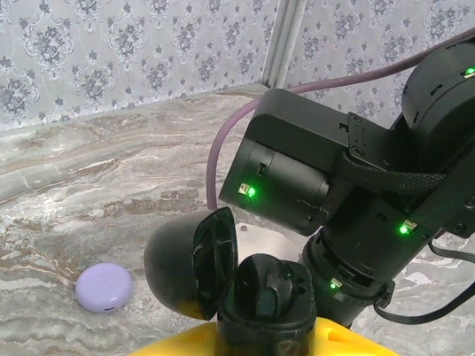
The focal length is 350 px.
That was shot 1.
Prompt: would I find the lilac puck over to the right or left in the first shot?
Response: left

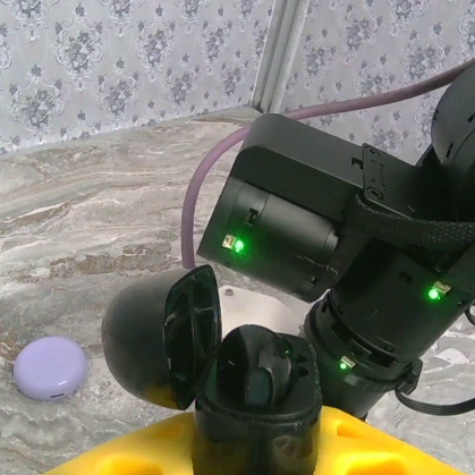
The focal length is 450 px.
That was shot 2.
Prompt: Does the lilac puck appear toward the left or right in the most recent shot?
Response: left

